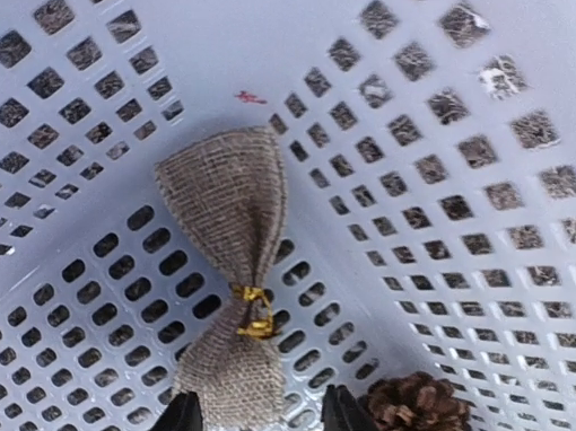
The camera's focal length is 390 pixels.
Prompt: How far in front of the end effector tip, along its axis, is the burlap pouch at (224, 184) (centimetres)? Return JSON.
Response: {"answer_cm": 5}

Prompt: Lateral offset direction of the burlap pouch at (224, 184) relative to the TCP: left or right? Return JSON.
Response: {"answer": "left"}

